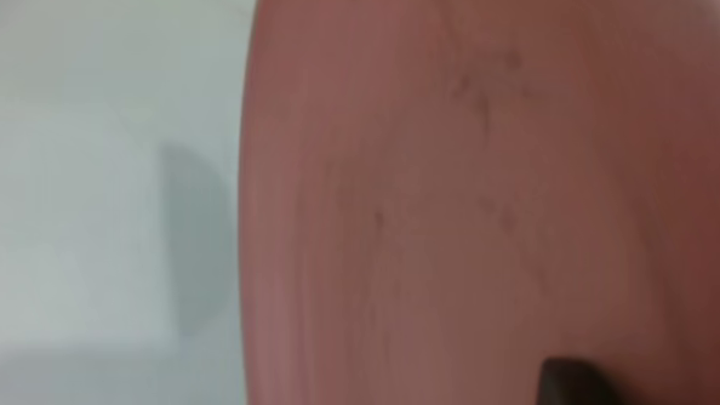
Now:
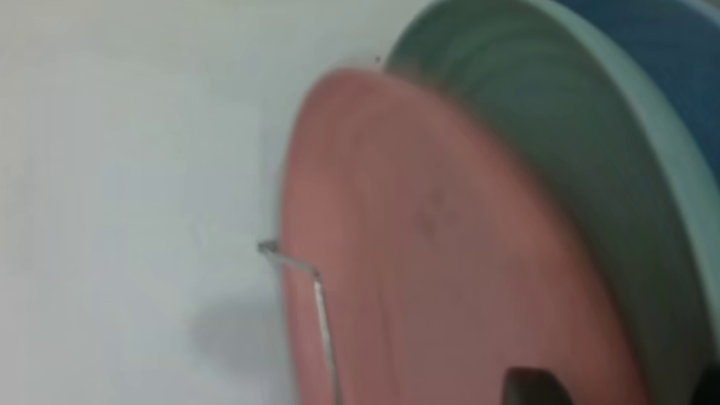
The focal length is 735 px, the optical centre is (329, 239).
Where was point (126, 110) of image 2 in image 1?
[229, 140]
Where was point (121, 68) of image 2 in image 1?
[227, 103]
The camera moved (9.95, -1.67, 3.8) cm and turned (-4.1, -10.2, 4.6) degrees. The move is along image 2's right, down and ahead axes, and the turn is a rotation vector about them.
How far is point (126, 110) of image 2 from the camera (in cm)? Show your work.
In image 1: (229, 140)
Lens distortion: small
With the camera's turn undone = (229, 140) rotated by (4.1, 10.2, -4.6) degrees = (350, 90)
Shift in x = 350 − 126 = 224 px
Pixels from centre = 350 − 329 = 21 px
Depth = (focal length × move right − pixels from centre × move ahead) / shift = (735 × 9.95 − 21 × 3.8) / 224 = (7313.25 − 79.8) / 224 = 7233.45 / 224 = 32.3 cm
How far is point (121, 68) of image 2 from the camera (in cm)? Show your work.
In image 1: (227, 103)
Lens distortion: small
With the camera's turn undone = (227, 103) rotated by (4.1, 10.2, -4.6) degrees = (345, 53)
Shift in x = 345 − 121 = 224 px
Pixels from centre = 345 − 329 = 16 px
Depth = (focal length × move right − pixels from centre × move ahead) / shift = (735 × 9.95 − 16 × 3.8) / 224 = (7313.25 − 60.8) / 224 = 7252.45 / 224 = 32.4 cm
